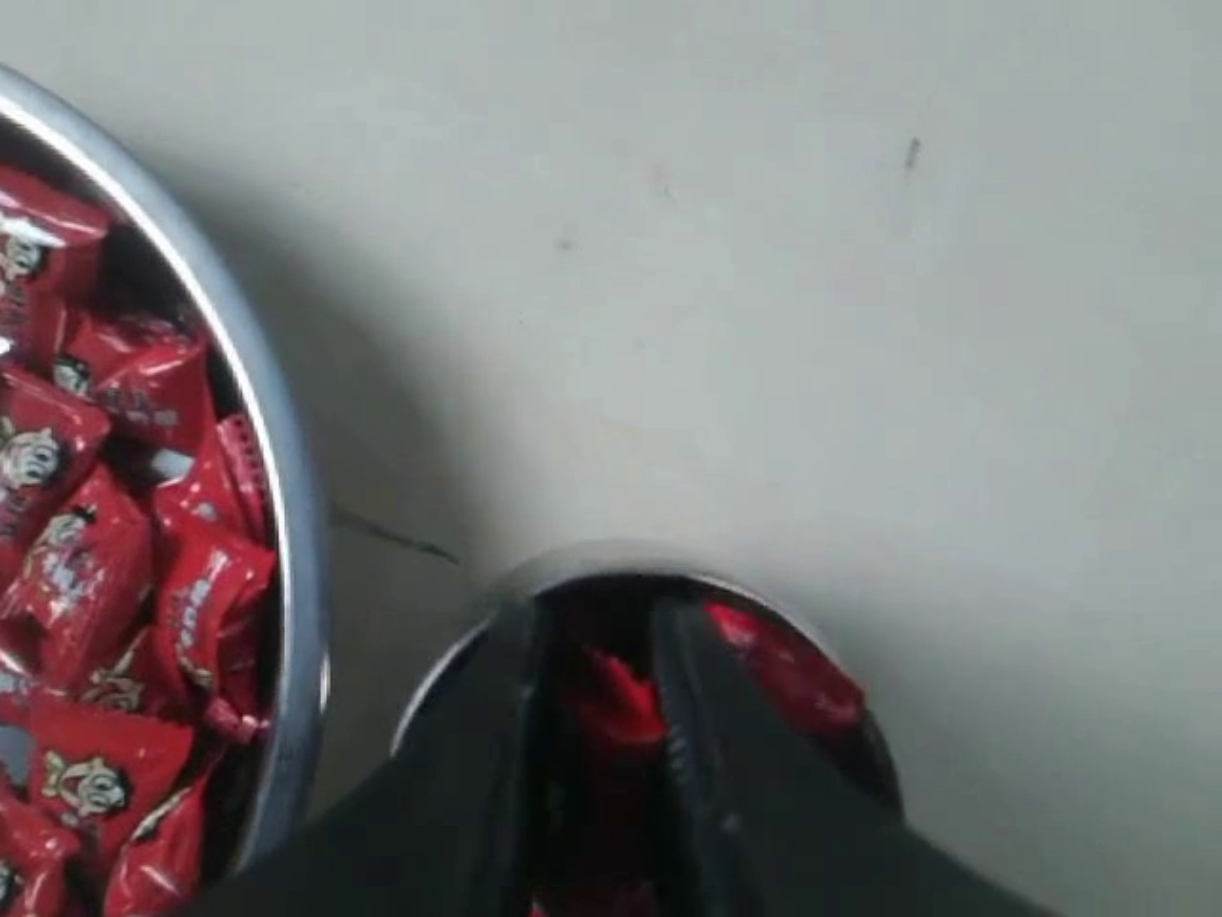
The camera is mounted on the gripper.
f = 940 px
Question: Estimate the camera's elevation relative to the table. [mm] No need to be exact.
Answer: 203

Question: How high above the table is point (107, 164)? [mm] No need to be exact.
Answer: 37

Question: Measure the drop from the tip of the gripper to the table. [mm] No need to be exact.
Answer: 79

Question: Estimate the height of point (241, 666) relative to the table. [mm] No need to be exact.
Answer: 23

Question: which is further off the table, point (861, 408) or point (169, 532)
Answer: point (169, 532)

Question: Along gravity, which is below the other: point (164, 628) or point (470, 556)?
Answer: point (470, 556)

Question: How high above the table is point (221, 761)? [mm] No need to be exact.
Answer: 21

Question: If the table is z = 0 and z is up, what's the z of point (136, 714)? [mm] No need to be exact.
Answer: 22

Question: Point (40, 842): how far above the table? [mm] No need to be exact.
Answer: 19

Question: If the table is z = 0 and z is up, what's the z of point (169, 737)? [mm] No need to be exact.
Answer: 25

